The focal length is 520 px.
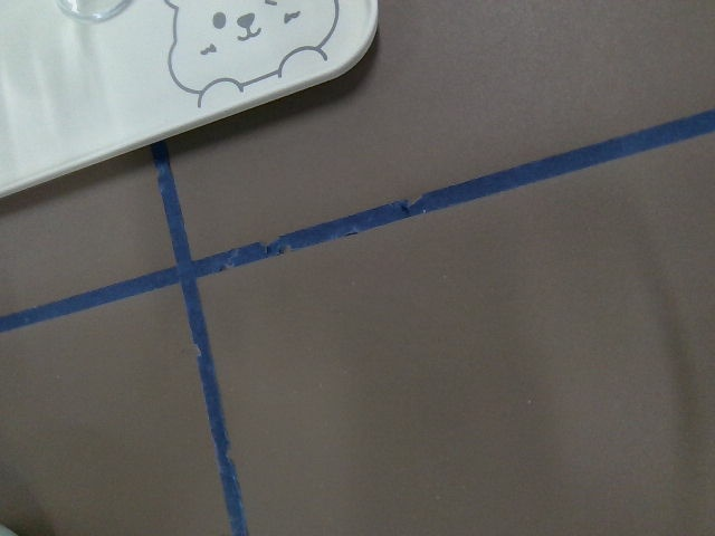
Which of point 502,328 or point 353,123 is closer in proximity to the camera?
point 502,328

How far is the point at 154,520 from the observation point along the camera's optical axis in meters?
0.293

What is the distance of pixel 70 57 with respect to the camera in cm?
31.6

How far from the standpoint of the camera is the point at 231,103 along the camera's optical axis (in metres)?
0.282

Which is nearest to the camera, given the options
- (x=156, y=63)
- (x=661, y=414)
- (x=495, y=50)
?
(x=661, y=414)

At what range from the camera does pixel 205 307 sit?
0.289 metres

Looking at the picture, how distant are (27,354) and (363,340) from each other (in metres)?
0.214

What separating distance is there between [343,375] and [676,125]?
7.80 inches

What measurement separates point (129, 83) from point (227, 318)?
15.2 cm

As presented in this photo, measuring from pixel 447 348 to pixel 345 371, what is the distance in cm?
5.4

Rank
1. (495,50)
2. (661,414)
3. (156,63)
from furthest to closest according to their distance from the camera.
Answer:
(156,63)
(495,50)
(661,414)

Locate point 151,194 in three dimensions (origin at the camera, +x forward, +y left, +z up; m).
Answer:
(0.300, 0.120, 0.042)

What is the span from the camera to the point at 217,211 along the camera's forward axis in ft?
0.950

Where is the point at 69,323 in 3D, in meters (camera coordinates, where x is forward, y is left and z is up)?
(0.311, 0.174, -0.034)

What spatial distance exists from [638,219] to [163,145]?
254 millimetres

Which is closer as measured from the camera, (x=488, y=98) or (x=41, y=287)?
(x=488, y=98)

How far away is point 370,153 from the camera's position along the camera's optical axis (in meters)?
0.269

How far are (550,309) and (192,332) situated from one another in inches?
7.51

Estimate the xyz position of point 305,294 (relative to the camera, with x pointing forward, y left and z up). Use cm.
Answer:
(27.5, 2.8, -1.5)

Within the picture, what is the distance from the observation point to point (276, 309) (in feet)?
0.916

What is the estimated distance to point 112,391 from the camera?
302mm

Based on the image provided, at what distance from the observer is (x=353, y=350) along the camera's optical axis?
26.8 centimetres

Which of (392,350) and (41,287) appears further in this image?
(41,287)
